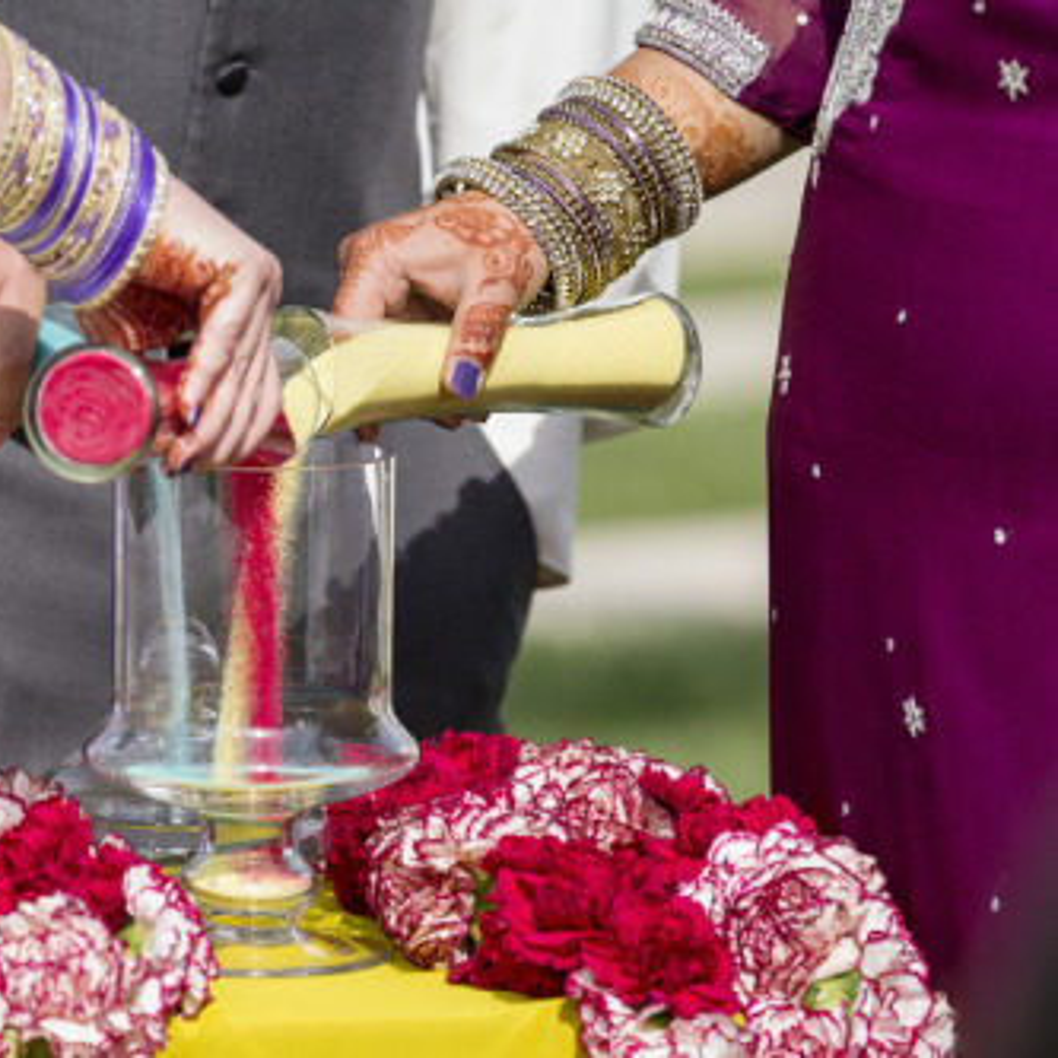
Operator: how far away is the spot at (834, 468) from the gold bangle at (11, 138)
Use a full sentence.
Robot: The distance of the gold bangle at (11, 138) from the spot at (834, 468) is about 0.40 m.
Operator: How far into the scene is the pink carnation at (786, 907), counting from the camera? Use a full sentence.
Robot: The pink carnation at (786, 907) has a depth from the camera of 1.59 m.
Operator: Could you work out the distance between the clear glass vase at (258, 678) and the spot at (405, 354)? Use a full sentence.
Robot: The straight-line distance between the clear glass vase at (258, 678) and the spot at (405, 354) is 0.19 m.
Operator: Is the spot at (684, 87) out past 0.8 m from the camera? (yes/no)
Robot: yes
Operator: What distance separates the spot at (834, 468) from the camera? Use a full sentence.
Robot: Relative to the camera, the spot at (834, 468) sits at a depth of 1.71 m.
